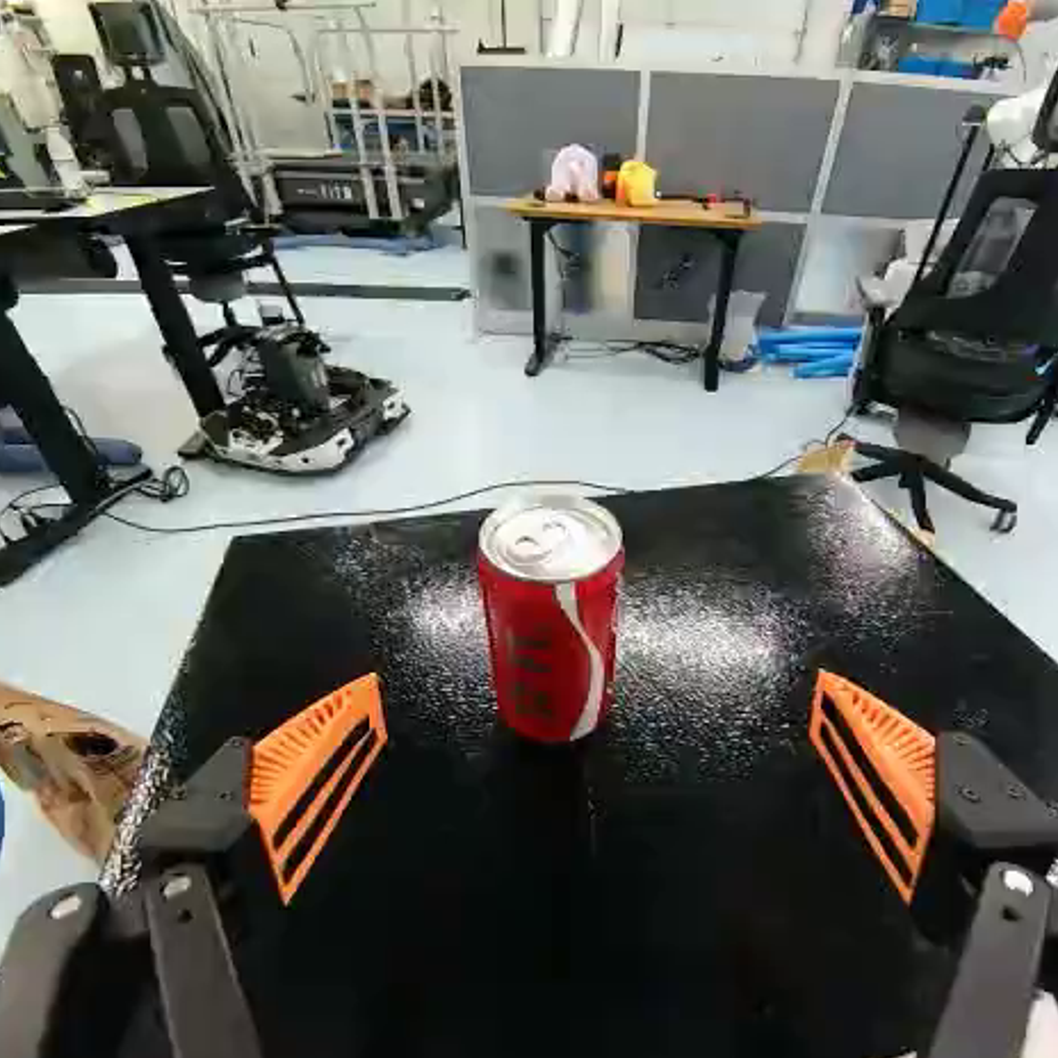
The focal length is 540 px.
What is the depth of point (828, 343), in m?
2.703
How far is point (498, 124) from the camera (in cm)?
238.1
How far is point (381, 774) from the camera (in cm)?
24.6
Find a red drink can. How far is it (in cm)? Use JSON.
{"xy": [552, 616], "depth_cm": 20.6}
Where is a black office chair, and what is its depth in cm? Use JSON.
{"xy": [1013, 293], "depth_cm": 132.9}
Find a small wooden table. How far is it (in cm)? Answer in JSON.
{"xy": [625, 215], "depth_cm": 211.0}
